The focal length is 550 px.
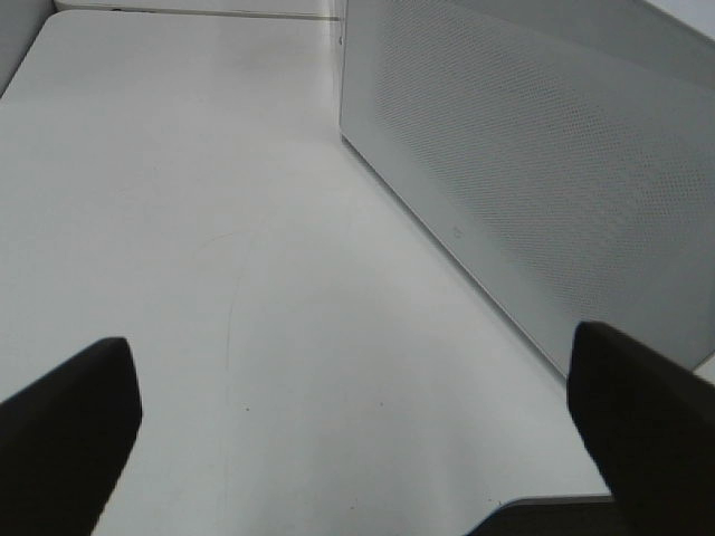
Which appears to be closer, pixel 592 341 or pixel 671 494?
pixel 671 494

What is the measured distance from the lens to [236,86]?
0.60m

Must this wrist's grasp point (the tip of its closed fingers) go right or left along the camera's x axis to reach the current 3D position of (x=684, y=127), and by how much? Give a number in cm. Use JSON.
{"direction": "right", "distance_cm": 14.4}

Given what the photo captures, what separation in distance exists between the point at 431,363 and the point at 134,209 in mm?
281

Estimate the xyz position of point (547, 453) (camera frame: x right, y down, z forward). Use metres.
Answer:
(0.125, 0.136, 0.360)

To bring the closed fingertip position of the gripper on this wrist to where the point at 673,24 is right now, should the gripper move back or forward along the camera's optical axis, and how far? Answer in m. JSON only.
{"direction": "forward", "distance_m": 0.110}

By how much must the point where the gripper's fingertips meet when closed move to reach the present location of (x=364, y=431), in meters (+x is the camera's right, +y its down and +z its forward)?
(0.006, 0.092, 0.242)

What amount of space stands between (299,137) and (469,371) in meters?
0.28

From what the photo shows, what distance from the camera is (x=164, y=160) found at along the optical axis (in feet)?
1.70

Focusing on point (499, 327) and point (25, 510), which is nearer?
point (25, 510)

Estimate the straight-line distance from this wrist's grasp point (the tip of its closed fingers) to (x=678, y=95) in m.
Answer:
0.21

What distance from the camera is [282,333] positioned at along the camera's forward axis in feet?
1.33

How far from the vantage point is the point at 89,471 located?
0.10 meters

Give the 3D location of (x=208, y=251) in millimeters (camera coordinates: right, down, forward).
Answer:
(-120, 7, 450)

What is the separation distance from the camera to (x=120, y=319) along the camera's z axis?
1.332 feet

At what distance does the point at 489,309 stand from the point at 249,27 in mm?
461

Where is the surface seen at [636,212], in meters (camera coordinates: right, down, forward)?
(0.143, -0.016, 0.282)

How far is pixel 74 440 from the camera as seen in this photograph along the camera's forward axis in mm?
96

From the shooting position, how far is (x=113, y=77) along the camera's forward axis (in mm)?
593

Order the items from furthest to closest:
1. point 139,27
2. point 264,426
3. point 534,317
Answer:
point 139,27 > point 534,317 > point 264,426

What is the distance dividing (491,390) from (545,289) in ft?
0.26

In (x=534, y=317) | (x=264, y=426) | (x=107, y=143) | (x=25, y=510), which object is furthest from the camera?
(x=107, y=143)

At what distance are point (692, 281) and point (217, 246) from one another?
0.33 meters

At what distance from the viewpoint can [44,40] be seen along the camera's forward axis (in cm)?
63.1

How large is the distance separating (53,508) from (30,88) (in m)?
0.60

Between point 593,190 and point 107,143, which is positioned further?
point 107,143

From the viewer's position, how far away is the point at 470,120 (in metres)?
0.37
